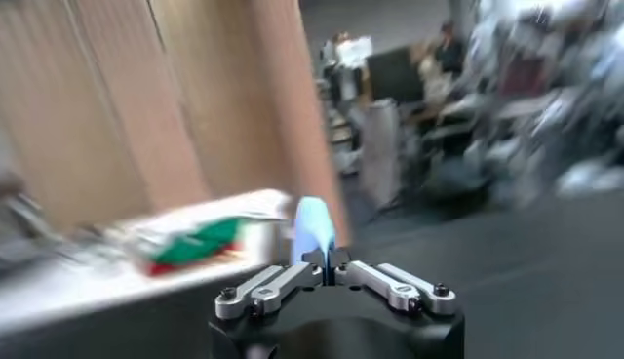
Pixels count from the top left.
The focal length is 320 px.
Quick one: depth of pixel 250,174? 1.87 m
Quick one: depth of pixel 436,208? 2.56 m
Quick one: depth of pixel 538,206? 0.63 m
Quick one: depth of pixel 152,213? 1.99 m
Quick one: depth of pixel 210,270? 0.70 m
